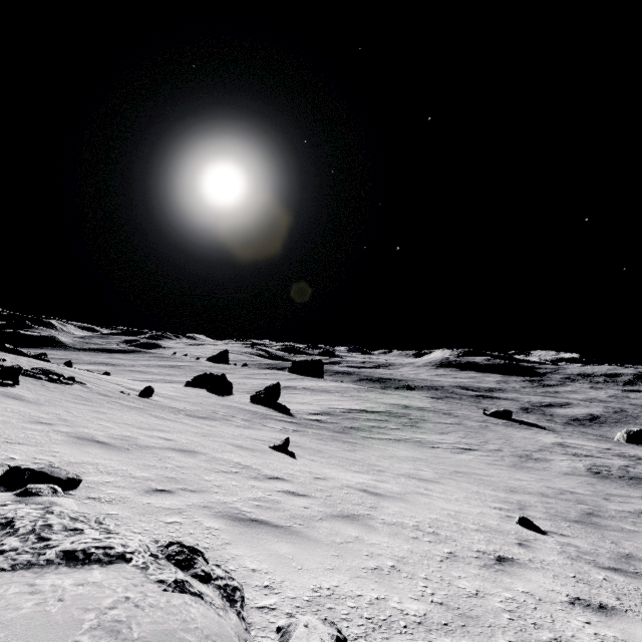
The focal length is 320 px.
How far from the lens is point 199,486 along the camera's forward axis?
4.98m

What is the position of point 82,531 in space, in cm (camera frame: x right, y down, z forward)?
(-164, 144, 221)

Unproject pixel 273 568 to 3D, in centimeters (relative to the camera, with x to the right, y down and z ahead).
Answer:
(-42, 219, 285)

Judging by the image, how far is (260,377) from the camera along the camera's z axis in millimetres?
76250

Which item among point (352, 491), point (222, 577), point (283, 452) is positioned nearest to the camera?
point (222, 577)

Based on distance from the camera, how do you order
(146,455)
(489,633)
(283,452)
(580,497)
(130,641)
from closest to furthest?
(130,641)
(489,633)
(146,455)
(283,452)
(580,497)

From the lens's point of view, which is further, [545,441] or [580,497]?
[545,441]

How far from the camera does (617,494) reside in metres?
13.3

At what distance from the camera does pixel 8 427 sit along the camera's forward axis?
5.55 metres

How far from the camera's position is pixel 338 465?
10.5 meters

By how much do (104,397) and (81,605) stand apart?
14096 millimetres

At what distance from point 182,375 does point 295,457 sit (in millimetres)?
65439

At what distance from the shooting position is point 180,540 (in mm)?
2373

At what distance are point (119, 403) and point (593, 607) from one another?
1401 cm

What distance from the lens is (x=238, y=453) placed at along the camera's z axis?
837 centimetres

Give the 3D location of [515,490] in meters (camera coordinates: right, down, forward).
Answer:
(7.00, 6.09, 11.57)

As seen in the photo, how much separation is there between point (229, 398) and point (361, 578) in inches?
1098

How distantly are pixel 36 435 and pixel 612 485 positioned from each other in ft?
70.7

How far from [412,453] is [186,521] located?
48.5 feet

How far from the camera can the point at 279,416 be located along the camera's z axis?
2214 centimetres

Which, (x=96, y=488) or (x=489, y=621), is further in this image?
(x=96, y=488)

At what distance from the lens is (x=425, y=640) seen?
2.29 meters
